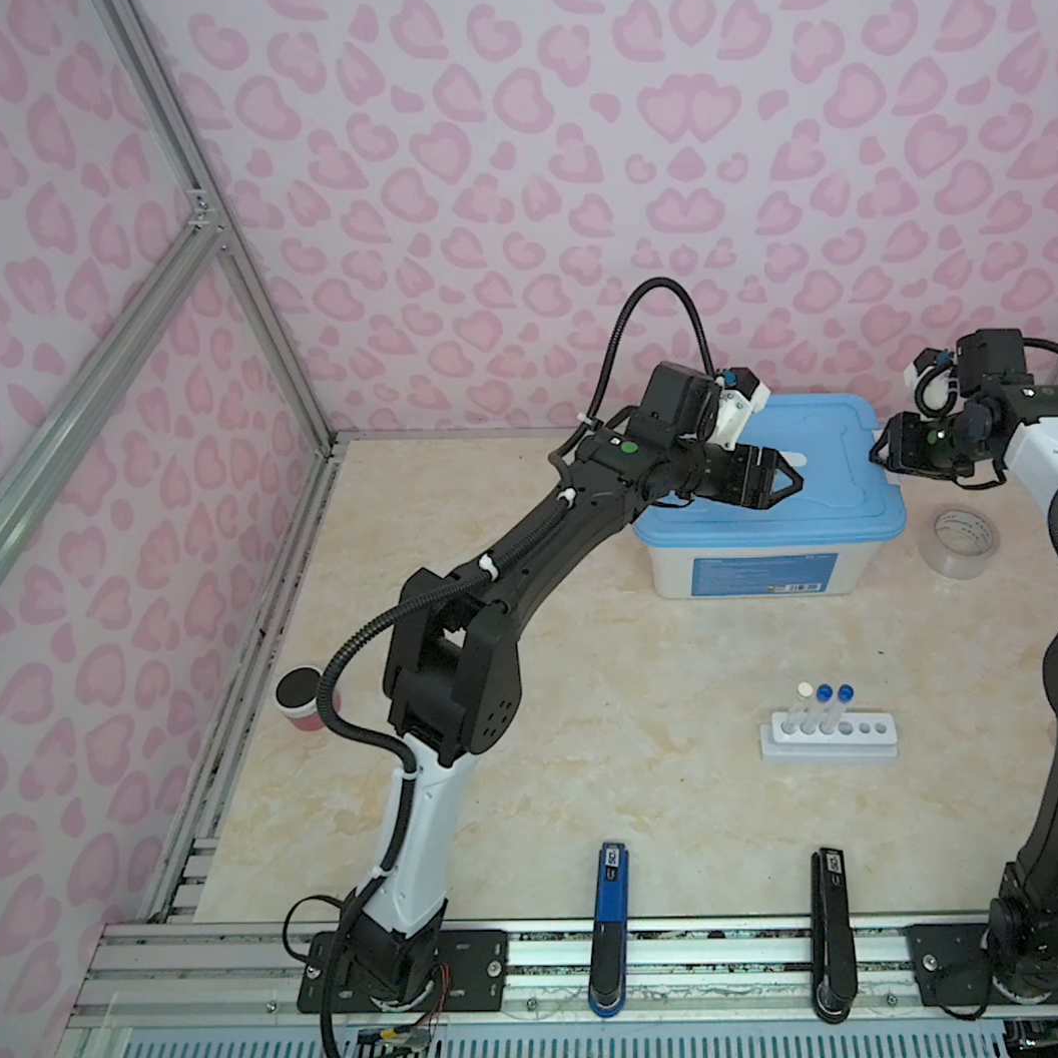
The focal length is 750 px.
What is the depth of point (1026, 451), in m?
0.654
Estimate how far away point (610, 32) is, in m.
0.828
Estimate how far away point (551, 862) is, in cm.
82.1
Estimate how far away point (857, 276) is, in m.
1.053
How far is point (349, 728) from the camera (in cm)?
51.8
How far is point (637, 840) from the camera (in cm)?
83.3
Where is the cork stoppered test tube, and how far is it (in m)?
(805, 690), 0.769 m
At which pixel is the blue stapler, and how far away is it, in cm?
(608, 960), 70.9 cm
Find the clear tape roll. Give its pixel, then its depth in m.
(960, 544), 1.081 m
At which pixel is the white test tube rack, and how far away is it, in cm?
(859, 736), 85.8 cm
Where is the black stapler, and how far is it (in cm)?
(834, 965), 69.8 cm
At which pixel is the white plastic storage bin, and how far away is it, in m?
(813, 570), 0.956 m
